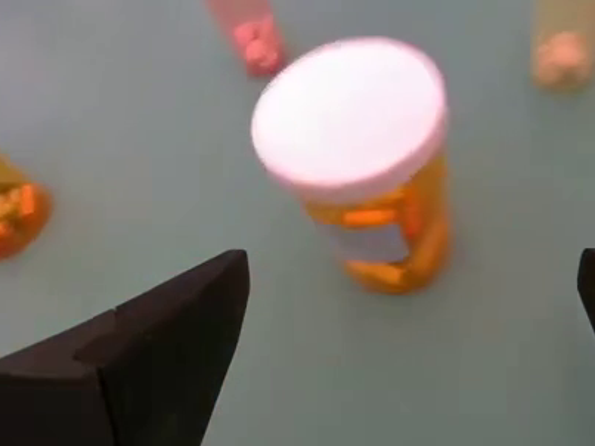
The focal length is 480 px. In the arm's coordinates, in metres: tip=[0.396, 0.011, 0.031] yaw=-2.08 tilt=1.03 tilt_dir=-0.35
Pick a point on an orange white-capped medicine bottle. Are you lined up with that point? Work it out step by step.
Orange white-capped medicine bottle: at (350, 115)
Going straight down, the gripper lands at: (435, 327)
Error right in the image ≈ -0.008 m
Error up in the image ≈ 0.025 m
Image right, in the arm's axes = (cos(yaw), sin(yaw)) = (cos(-2.08), sin(-2.08)) = (-0.487, -0.873)
Image up, in the arm's axes = (-sin(yaw), cos(yaw)) = (0.873, -0.487)
Move = error right × image right + error up × image up = -0.008 × (-0.487, -0.873) + 0.025 × (0.873, -0.487) = (0.026, -0.005) m
Goal = tip + move = (0.396, 0.011) + (0.026, -0.005) = (0.422, 0.006) m
Length of the move = √(0.026² + (-0.005)²) = 0.026 m
Lined up (within 0.02 m)? 0.026 ≥ 0.02, so no
